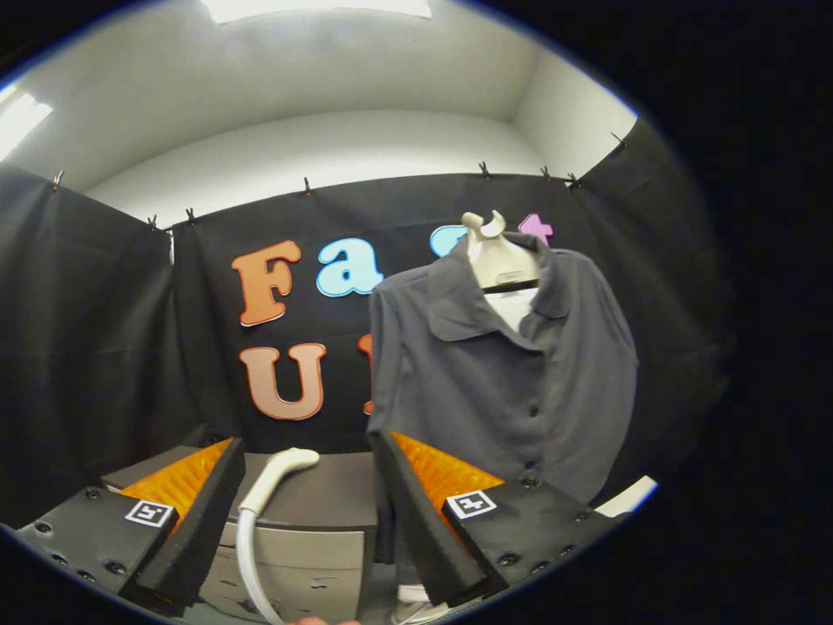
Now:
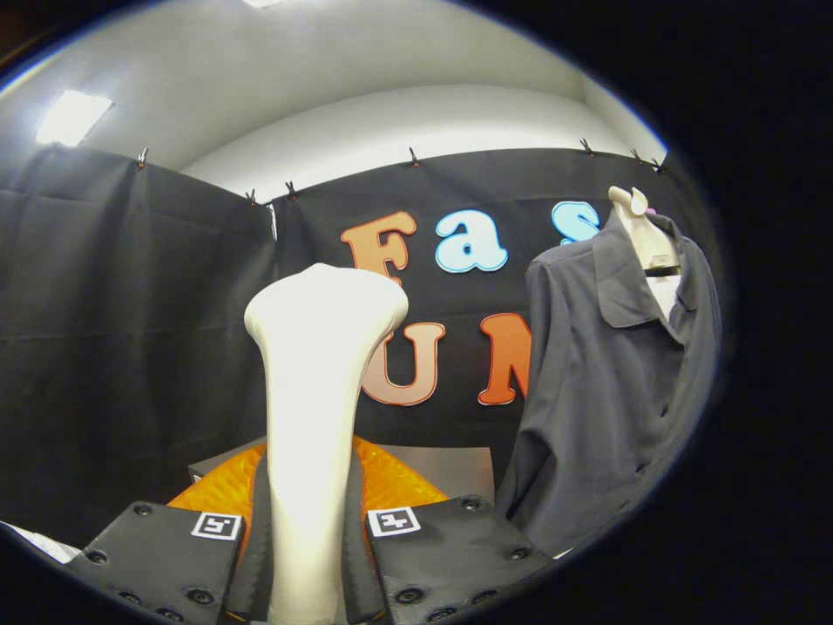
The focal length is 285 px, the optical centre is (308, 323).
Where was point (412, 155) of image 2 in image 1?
[306, 185]
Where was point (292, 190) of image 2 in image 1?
[191, 216]
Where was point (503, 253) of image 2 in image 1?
[379, 277]
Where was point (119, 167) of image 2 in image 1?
[36, 189]
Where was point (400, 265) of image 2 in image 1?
[284, 291]
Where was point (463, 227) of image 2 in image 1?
[343, 254]
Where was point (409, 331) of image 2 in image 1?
[293, 352]
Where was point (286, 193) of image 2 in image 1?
[185, 219]
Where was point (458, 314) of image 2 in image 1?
[338, 334]
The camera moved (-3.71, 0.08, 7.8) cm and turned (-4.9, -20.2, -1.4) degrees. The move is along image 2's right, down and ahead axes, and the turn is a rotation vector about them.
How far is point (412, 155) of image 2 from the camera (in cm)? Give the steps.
In image 1: (306, 185)
Lens distortion: too large to triangulate
Depth by eye ≈ 87.8 cm
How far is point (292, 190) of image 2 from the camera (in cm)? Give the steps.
In image 1: (191, 216)
Lens distortion: too large to triangulate
Depth by eye ≈ 118.9 cm
